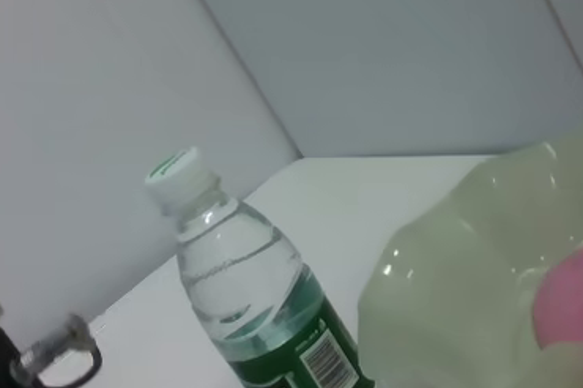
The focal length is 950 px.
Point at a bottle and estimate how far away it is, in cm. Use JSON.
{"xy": [271, 328], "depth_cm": 44.9}
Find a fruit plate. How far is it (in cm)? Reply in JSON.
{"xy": [460, 298], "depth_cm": 52.5}
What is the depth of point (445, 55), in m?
0.708
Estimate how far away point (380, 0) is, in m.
0.723
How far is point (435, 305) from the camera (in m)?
0.518
